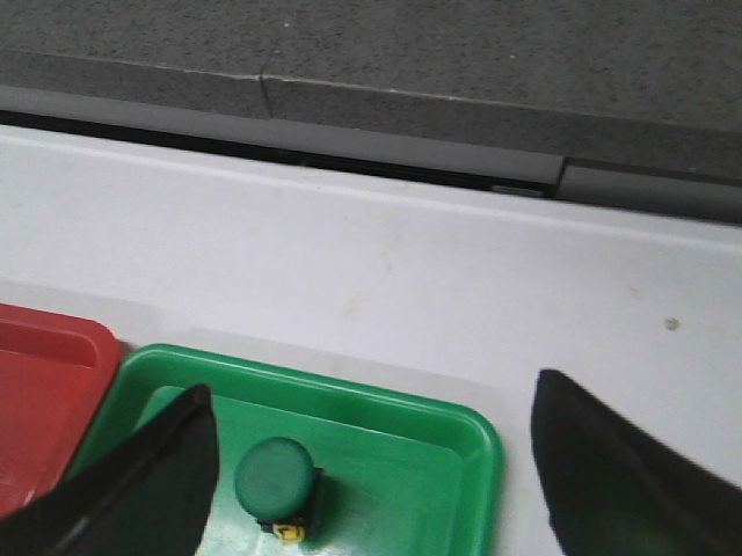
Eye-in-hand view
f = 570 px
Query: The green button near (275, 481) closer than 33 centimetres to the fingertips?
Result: yep
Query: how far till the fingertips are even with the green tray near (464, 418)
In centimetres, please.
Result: 18.6
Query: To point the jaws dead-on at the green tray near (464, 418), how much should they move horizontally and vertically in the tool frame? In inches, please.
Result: 2.1 to the right and 5.2 down
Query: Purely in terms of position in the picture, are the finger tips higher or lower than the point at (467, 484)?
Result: higher
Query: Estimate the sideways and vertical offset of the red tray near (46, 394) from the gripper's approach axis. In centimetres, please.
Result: 22.3 to the left and 14.9 down
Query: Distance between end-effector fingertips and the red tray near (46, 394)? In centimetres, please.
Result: 35.8
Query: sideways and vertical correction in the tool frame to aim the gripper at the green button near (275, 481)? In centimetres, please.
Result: 4.8 to the left and 12.2 down
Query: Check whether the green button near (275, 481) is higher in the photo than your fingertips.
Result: nope
